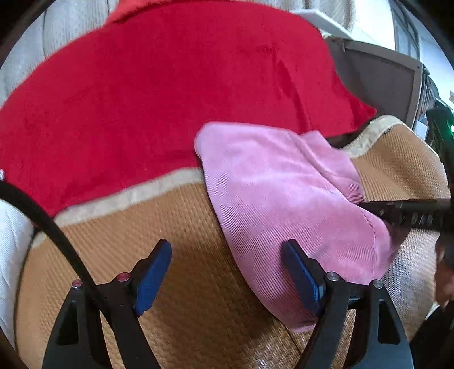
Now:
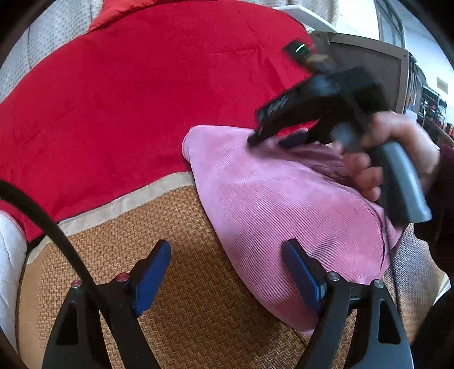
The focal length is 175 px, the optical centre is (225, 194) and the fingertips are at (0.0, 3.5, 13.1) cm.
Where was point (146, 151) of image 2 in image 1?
[157, 144]
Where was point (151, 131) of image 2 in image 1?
[164, 125]
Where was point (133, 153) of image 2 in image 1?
[145, 145]
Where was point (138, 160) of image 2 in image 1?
[149, 153]
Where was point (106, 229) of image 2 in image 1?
[114, 219]
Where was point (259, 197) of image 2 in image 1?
[264, 197]
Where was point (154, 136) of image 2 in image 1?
[166, 130]
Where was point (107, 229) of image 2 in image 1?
[115, 219]
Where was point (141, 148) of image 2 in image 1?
[153, 141]
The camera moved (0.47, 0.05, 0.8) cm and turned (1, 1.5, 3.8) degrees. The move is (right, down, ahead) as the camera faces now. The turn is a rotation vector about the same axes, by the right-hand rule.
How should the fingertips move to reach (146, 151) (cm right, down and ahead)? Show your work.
Match in image 1: (157, 144)
Lens distortion: small
With the camera's turn undone = (157, 144) rotated by (-1, -1.5, -3.8) degrees = (149, 152)
Shift in x = 149 − 146 = 3 px, too small to triangulate
Depth by eye ≈ 30.4 cm
Right of the camera ≈ -15.3 cm
Down from the camera ≈ -8.2 cm
From the fingertips = (right, down, depth) − fingertips = (-15.3, -8.2, 30.4) − (0.0, 3.5, 13.1) = (-15.3, -11.7, 17.3) cm
Would closing now pinch that exact spot? no
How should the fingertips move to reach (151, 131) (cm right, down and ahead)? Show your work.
Match in image 1: (164, 125)
Lens distortion: too large to triangulate
Depth by eye ≈ 29.8 cm
Right of the camera ≈ -14.3 cm
Down from the camera ≈ -12.1 cm
From the fingertips = (right, down, depth) − fingertips = (-14.3, -12.1, 29.8) − (0.0, 3.5, 13.1) = (-14.3, -15.6, 16.7) cm
Would closing now pinch that exact spot? no
